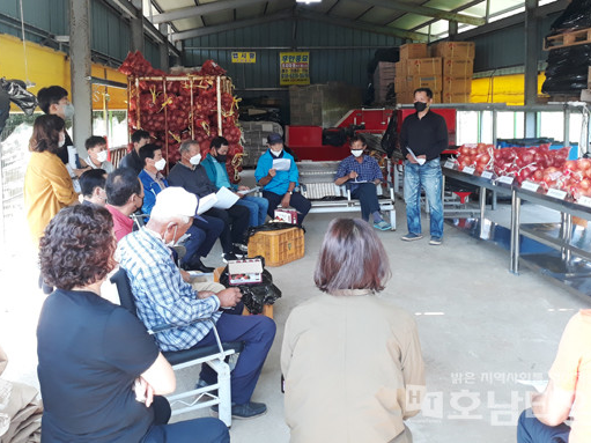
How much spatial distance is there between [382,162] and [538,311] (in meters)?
7.07

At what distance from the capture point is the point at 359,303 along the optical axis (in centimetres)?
200

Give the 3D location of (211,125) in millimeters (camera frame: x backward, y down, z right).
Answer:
(-9012, -1333, -1173)

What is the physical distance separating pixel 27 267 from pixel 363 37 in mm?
16735

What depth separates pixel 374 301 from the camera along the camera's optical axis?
203 centimetres

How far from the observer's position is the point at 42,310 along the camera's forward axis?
198cm

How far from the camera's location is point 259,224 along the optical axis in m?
7.14

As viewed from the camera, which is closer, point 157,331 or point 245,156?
point 157,331

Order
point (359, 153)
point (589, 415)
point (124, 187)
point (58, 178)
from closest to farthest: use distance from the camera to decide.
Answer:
point (589, 415)
point (124, 187)
point (58, 178)
point (359, 153)

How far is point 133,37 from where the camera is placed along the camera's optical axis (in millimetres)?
12175

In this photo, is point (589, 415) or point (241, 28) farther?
point (241, 28)

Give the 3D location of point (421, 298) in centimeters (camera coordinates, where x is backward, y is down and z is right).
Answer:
(-531, 63, 102)

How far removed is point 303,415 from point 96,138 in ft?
14.2

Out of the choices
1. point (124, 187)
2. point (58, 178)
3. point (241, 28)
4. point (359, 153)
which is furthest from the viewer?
point (241, 28)

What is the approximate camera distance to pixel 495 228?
7180 millimetres

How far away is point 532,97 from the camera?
12093 millimetres

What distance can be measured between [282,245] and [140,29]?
24.9 feet

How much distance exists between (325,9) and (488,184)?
14637mm

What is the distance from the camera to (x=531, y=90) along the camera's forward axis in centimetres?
1217

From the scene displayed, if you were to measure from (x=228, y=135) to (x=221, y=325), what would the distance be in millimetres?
6188

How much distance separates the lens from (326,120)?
62.1 feet

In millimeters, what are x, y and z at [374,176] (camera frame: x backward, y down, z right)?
(-7965, -550, 958)

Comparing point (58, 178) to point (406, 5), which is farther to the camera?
point (406, 5)
